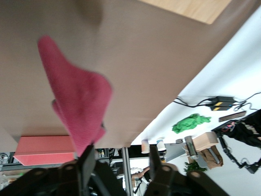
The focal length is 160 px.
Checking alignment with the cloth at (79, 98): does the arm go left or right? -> left
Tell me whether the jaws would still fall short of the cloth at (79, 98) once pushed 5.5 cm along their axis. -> yes
